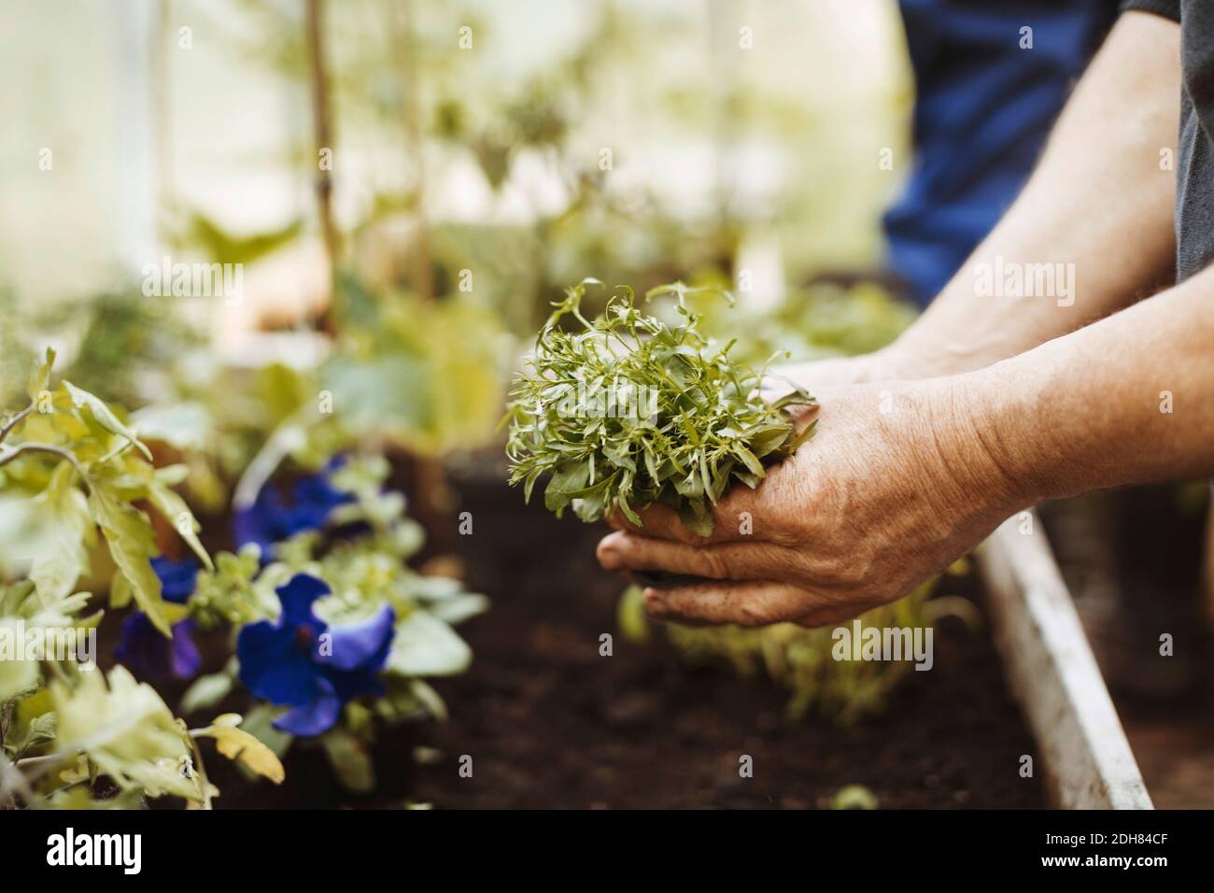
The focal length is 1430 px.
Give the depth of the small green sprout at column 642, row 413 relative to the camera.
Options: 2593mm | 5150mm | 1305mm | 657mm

657mm

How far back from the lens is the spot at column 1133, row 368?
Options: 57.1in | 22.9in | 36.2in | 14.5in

22.9in

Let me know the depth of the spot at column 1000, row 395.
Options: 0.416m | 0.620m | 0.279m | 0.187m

0.620m

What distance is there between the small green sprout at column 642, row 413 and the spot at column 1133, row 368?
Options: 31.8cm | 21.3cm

21.3cm

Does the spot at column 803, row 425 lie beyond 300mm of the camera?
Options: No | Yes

Yes

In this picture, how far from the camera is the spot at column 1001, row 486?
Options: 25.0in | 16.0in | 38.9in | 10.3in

25.0in

